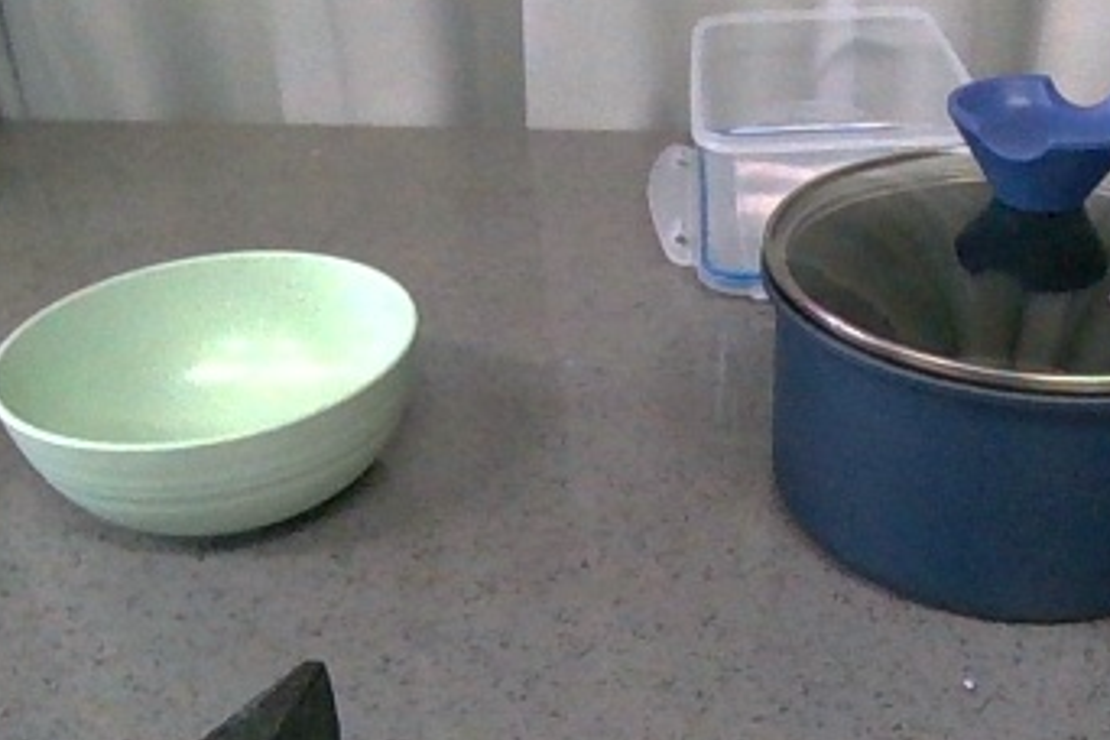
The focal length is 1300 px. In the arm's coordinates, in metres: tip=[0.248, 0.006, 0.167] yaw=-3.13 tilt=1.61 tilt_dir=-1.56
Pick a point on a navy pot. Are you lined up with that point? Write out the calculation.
Navy pot: pixel (998, 459)
Where the gripper would land if lowered vertically: below the image
Gap right in the image ≈ 0.061 m
Gap up in the image ≈ 0.234 m
Image right, in the arm's axes = (cos(yaw), sin(yaw)) = (cos(-3.13), sin(-3.13)) = (-1.000, -0.012)
Image up, in the arm's axes = (-sin(yaw), cos(yaw)) = (0.012, -1.000)
Move = gap right · image right + gap up · image up = 0.061 · (-1.000, -0.012) + 0.234 · (0.012, -1.000) = (-0.058, -0.235) m
Target = tip + move = (0.248, 0.006) + (-0.058, -0.235) = (0.190, -0.229) m
Distance to move = √((-0.058)² + (-0.235)²) = 0.242 m
Lined up (within 0.02 m)? 0.242 ≥ 0.02, so no
